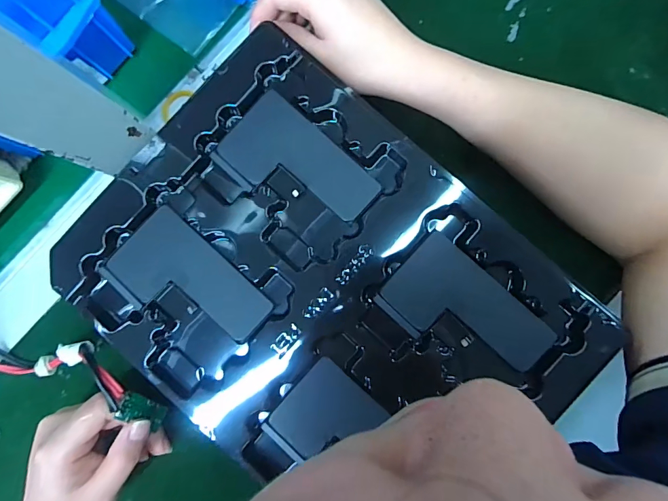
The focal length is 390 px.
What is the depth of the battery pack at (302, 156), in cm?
24.5
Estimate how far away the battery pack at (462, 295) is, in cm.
23.6
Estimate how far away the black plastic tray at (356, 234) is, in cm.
23.7
